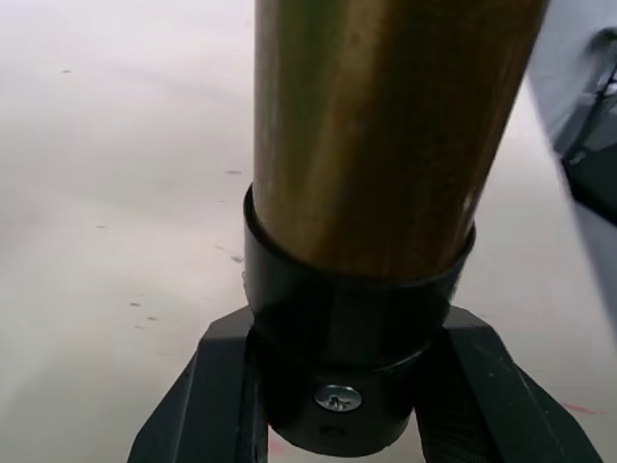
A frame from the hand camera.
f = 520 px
Prompt: I want to know how far the point at (53, 360) is from the camera.
Response: About 5.6 inches

Prompt: At what distance from the camera does the point at (360, 269) appear?
Response: About 2.4 inches

Prompt: Estimate the camera's range to the point at (365, 359).
Response: About 2.7 inches

Prompt: Report the point-to-point distance between the point at (360, 269) and the point at (365, 359).
Response: About 0.6 inches

Prompt: The point at (91, 326) from the point at (363, 331), distance?
Response: About 4.6 inches

Prompt: Which has the larger distance to the camera, the point at (478, 445) or the point at (555, 271)?
Response: The point at (555, 271)

